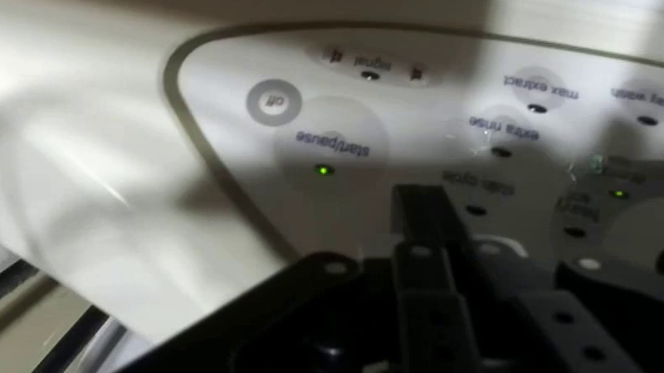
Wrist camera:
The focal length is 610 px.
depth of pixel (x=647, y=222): 187 millimeters
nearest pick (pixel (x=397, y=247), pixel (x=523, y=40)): Pixel (x=397, y=247)
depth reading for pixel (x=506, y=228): 187 millimeters
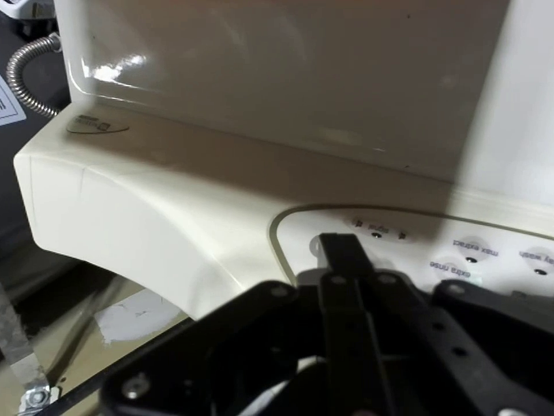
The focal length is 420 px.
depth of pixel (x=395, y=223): 278 millimeters
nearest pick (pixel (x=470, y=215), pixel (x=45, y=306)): Pixel (x=470, y=215)
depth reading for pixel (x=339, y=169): 318 millimeters
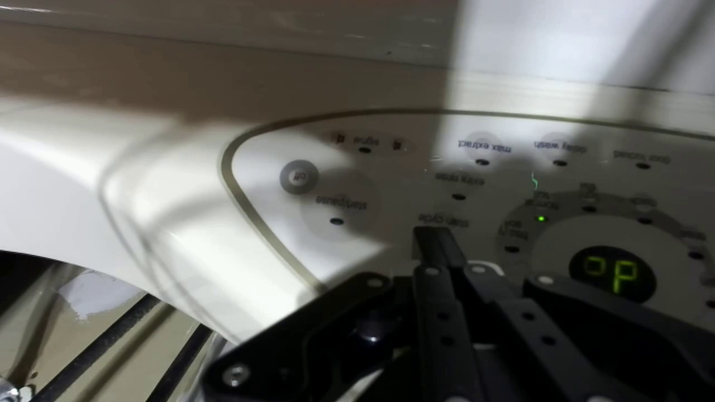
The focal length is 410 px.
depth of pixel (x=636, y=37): 202 millimeters
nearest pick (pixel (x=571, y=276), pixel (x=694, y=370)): Pixel (x=694, y=370)
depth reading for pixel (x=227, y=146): 206 millimeters
